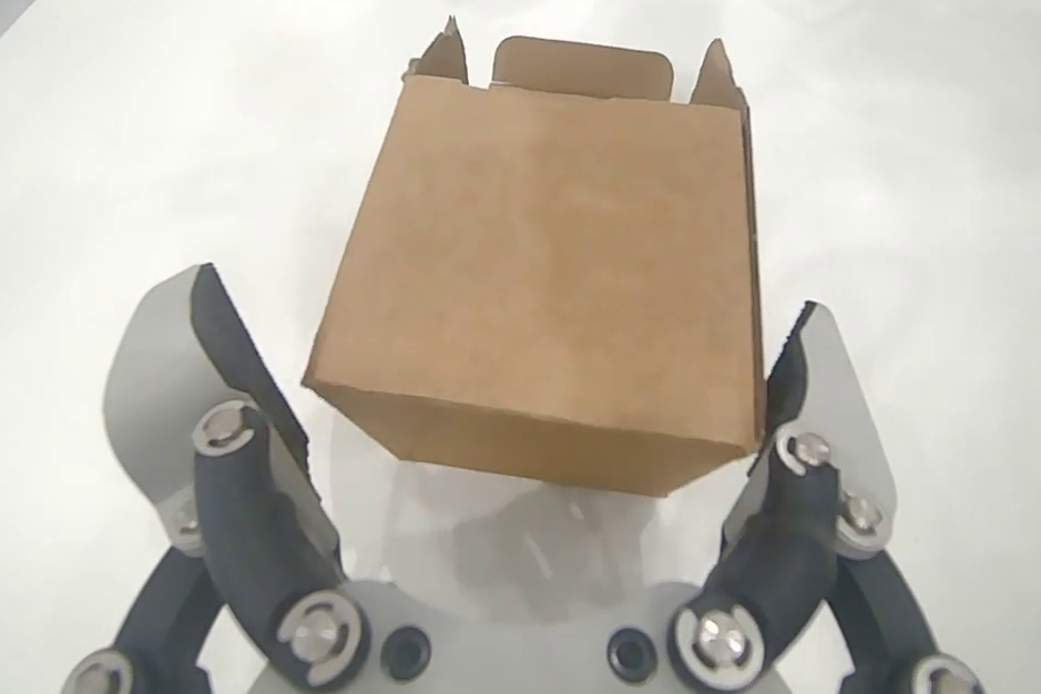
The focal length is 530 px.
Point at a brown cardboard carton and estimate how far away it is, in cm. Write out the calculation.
Location: (544, 294)
Edges: (348, 241), (756, 274)
Apparent span = sqrt((756 - 348)^2 + (274 - 241)^2) = 409 px
Real span ≈ 8.2 cm
Depth = focal length * real span / apparent span = 530 * 8.2 / 409 = 10.6 cm
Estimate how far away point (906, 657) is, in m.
0.07
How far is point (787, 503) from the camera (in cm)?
7.6
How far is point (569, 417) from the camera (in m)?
0.09
